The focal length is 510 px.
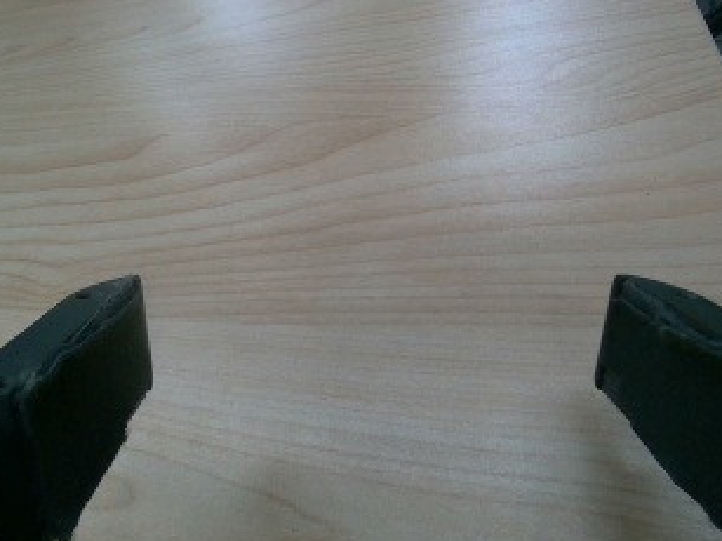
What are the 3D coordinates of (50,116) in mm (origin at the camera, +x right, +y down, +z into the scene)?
(-146, -72, 231)

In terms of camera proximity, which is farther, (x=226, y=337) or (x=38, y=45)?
(x=38, y=45)

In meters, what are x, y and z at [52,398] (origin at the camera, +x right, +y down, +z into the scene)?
(-0.038, 0.016, 0.061)

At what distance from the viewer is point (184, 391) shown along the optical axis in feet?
0.421

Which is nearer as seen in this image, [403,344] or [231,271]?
[403,344]

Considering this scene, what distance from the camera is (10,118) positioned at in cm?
23.7

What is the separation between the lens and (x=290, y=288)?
0.143 m

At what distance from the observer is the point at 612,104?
0.543 feet

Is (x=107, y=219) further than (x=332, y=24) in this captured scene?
No

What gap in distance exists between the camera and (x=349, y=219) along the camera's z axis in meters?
0.155

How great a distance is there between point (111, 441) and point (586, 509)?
0.086 metres

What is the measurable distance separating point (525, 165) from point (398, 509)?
10.4 cm

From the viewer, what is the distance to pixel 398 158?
0.552 ft

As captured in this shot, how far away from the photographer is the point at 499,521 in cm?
10.0

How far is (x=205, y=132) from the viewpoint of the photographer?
197mm

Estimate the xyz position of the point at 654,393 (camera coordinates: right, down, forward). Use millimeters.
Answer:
(44, 18, 78)

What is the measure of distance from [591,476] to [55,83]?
283 mm

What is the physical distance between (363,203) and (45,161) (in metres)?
0.145

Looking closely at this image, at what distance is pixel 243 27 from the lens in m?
0.248

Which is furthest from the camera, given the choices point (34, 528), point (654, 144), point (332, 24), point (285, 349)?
point (332, 24)

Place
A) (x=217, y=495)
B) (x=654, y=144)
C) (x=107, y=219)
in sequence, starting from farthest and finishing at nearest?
(x=107, y=219) > (x=654, y=144) > (x=217, y=495)

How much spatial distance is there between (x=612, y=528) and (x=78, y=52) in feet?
1.021

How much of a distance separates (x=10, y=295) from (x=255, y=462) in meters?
0.109
